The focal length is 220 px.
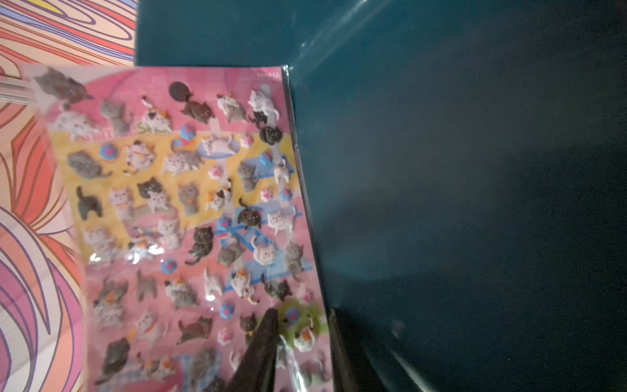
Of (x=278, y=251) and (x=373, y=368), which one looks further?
(x=278, y=251)

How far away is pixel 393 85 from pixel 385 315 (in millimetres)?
80

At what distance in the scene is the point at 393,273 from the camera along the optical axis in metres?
0.081

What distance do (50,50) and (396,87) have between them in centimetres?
54.9

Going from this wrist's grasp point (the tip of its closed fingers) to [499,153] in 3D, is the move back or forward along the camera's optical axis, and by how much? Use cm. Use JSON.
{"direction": "back", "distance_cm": 3.6}

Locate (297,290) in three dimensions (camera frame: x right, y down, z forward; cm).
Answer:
(-0.3, 4.3, 10.6)

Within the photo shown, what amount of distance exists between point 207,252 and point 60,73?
0.087 meters

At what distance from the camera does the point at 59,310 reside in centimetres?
46.7

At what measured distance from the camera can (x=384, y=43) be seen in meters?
0.082

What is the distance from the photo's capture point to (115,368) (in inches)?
3.38

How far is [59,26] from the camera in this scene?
30.3 centimetres

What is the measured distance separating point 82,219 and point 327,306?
10.9 centimetres

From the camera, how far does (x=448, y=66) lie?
0.067m

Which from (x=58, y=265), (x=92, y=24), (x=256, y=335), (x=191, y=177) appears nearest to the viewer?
(x=256, y=335)

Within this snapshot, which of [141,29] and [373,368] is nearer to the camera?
[373,368]

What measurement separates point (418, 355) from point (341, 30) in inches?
4.84

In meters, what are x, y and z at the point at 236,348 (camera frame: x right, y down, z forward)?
(-0.029, 0.062, 0.095)

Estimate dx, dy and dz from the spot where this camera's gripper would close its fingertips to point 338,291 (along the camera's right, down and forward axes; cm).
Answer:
(1.6, -1.0, 0.5)

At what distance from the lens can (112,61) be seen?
37.9 centimetres

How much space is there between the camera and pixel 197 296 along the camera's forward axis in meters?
0.097

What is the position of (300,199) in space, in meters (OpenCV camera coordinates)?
(-0.001, 0.002, 0.114)

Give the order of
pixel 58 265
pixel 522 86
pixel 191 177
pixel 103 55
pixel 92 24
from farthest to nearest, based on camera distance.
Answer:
pixel 58 265, pixel 103 55, pixel 92 24, pixel 191 177, pixel 522 86

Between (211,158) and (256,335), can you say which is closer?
(256,335)

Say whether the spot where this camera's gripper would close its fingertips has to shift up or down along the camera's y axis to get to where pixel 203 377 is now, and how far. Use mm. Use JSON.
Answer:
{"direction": "down", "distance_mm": 21}

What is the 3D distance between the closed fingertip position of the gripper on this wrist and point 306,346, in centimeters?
1.6

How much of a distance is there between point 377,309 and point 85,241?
4.70 inches

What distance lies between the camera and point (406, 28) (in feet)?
0.250
